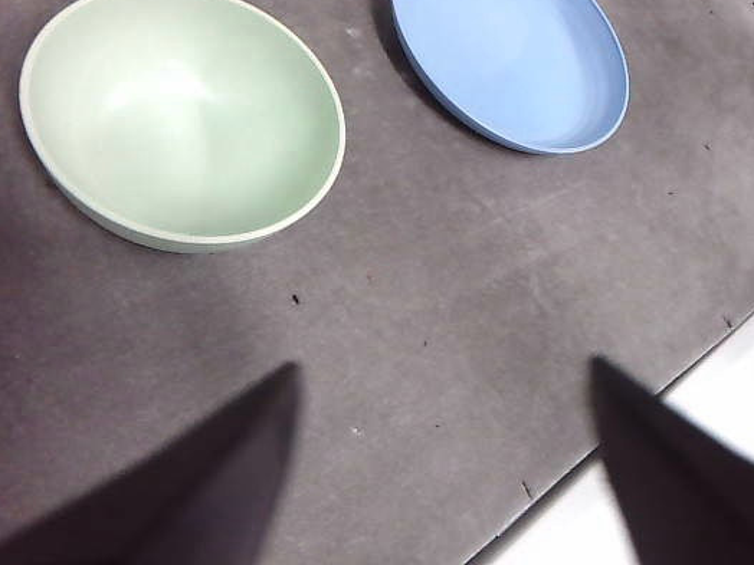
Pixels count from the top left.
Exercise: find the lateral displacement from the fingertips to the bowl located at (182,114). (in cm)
13.7 cm left
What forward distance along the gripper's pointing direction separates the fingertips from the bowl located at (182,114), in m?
roughly 0.230 m
